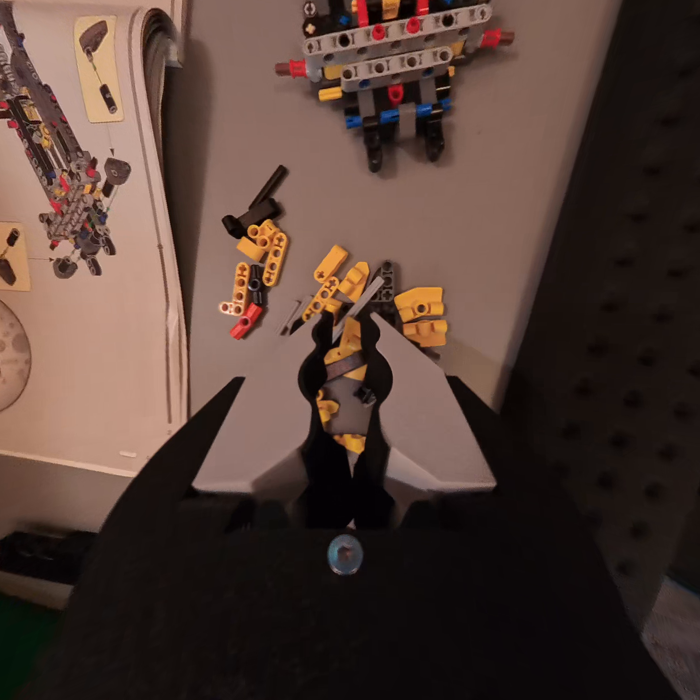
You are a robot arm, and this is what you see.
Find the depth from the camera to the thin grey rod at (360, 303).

162 millimeters.

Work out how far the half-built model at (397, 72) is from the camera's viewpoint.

144 millimeters.

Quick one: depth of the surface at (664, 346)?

142 millimeters.

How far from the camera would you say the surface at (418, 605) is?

44 millimeters.

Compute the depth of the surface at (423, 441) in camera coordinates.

74 millimeters.

